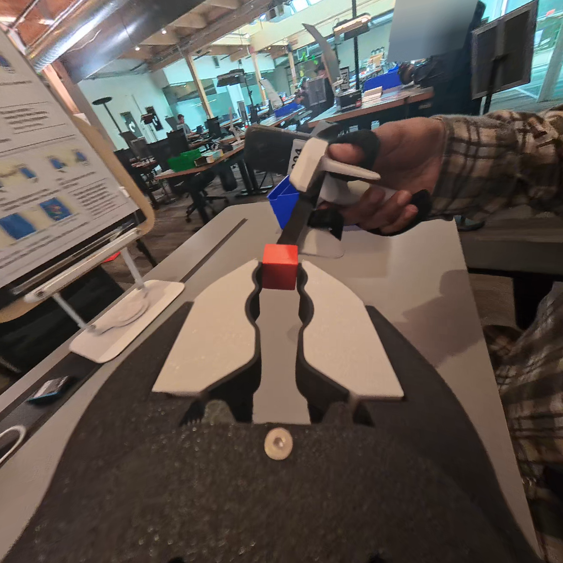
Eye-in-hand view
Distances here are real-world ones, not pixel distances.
Euclidean distance pixel (88,382) to pixel (359,117) = 192.2 cm.
Euclidean distance pixel (550,356) to pixel (535,306) = 30.7 cm.
Euclidean distance pixel (36,333) to pixel (10,371) = 19.1 cm.
depth at pixel (88,382) = 40.9 cm.
measured depth of pixel (10,371) = 98.5 cm.
